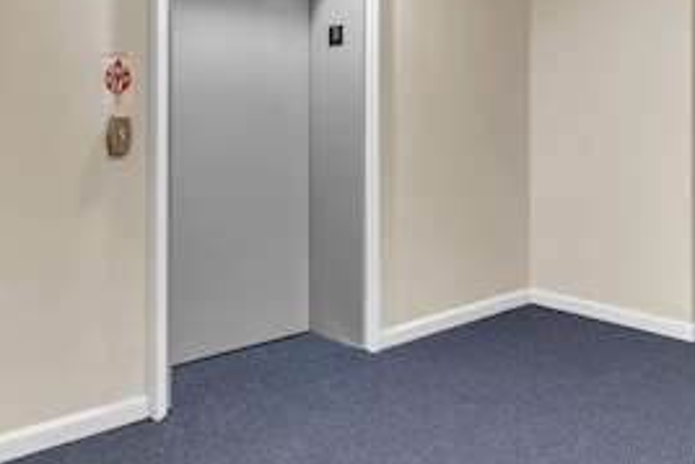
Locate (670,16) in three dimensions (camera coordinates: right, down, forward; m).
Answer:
(1.63, -1.11, 4.04)

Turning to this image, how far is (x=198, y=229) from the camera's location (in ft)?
12.2

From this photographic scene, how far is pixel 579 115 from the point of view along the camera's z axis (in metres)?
4.50

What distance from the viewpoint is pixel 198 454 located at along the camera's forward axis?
9.18ft

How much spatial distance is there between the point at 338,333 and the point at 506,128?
152cm

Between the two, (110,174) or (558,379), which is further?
(558,379)

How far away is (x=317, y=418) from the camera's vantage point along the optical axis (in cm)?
315

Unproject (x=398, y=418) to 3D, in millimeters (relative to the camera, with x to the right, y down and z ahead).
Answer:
(179, 685, 3172)

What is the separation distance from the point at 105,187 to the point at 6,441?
89cm

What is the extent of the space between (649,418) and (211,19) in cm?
247

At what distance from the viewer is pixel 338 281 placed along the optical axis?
160 inches

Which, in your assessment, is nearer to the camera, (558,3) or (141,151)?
(141,151)

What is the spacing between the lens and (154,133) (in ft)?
9.51

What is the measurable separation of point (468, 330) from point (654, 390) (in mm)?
1034

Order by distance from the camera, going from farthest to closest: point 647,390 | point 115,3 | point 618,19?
point 618,19 > point 647,390 > point 115,3

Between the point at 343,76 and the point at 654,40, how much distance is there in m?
1.64

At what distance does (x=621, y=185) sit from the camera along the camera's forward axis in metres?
4.38

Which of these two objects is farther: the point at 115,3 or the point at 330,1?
the point at 330,1

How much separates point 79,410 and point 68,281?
46 cm

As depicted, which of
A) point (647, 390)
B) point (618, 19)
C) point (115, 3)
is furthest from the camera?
point (618, 19)

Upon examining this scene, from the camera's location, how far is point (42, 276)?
2700 mm

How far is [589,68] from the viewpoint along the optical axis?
441 centimetres

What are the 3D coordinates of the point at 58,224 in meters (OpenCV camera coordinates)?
(-1.01, -0.03, 2.71)
